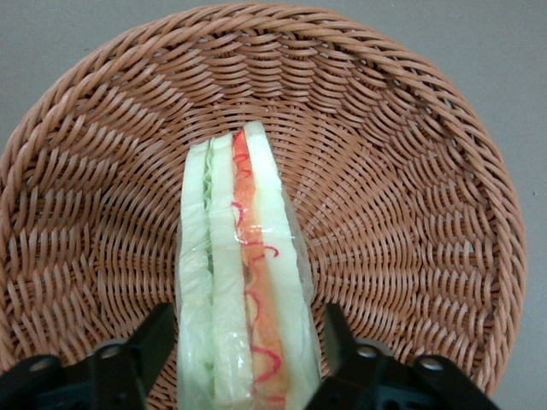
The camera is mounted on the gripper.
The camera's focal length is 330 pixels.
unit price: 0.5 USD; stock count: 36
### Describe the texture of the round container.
woven wicker

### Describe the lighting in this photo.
The lighting is dim and fairly even, with no harsh glare.

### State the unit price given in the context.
0.5 USD

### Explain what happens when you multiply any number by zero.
The result is always zero.

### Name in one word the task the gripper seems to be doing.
grasping

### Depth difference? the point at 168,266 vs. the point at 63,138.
About 4.1 cm

